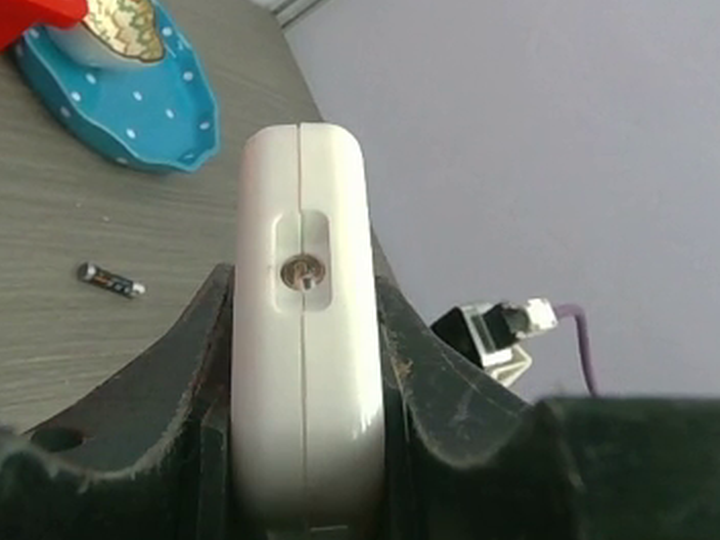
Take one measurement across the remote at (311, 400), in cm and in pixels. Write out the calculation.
Actual size ≈ 1.6 cm
Endpoints: (232, 403), (383, 398)
Size in pixels = √((383 − 232)² + (403 − 398)²) = 151 px
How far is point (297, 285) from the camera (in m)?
0.092
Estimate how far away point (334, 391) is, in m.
0.083
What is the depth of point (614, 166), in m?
0.797
